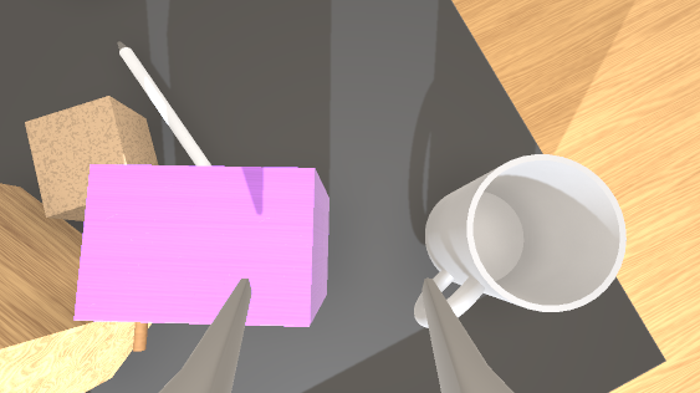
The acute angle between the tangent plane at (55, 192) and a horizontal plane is 0 degrees.
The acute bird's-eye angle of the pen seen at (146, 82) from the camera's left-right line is 54 degrees.
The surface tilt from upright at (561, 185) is 0 degrees.
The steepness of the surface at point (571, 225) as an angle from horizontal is 90 degrees.
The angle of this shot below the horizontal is 81 degrees.
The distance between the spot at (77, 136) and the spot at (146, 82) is 7 cm.
